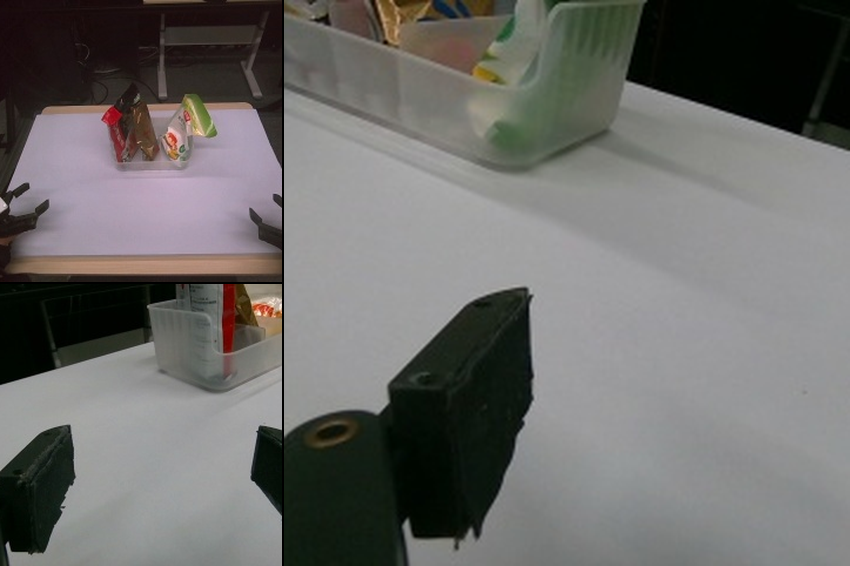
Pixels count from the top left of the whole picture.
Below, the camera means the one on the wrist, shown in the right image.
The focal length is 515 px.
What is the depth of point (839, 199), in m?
0.35
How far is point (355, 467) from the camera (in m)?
0.06
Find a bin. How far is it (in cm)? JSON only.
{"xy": [443, 80], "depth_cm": 27.9}
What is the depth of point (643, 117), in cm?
42.1
